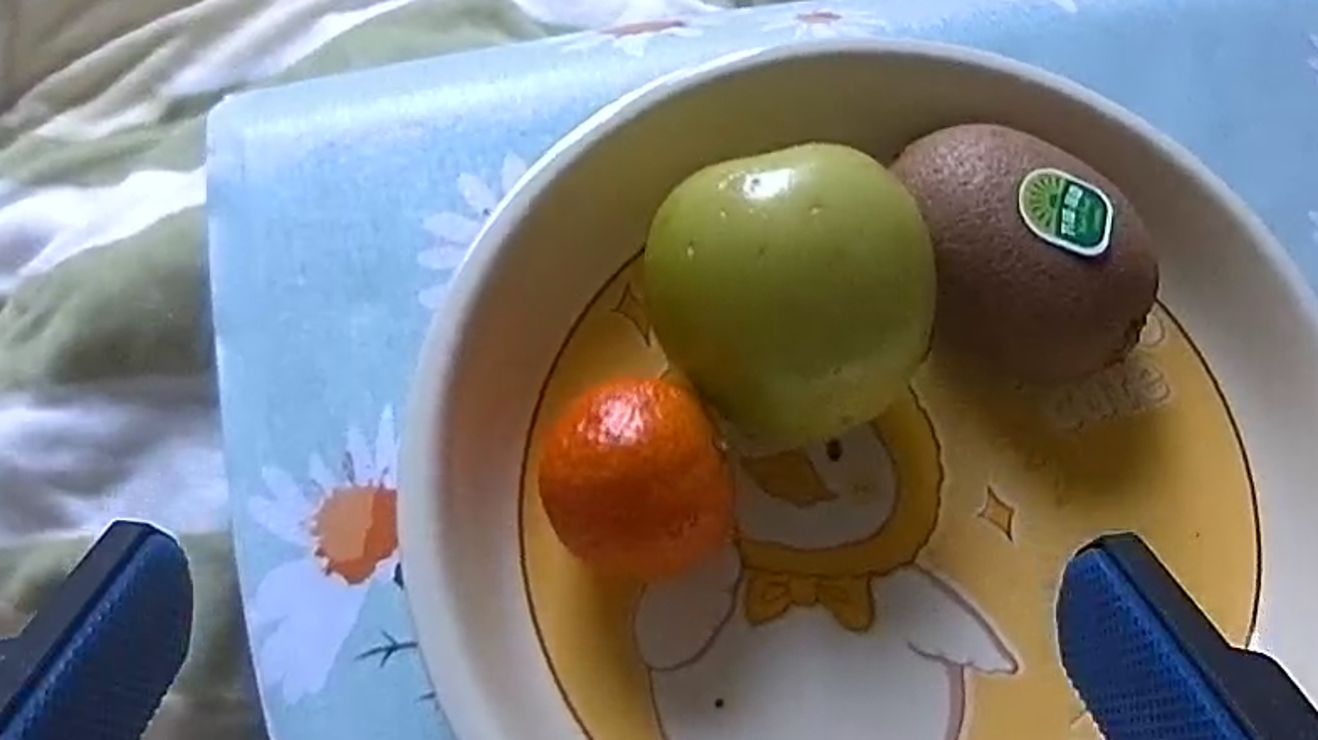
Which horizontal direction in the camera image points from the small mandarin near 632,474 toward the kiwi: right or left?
Right.
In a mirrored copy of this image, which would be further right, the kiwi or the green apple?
The green apple.
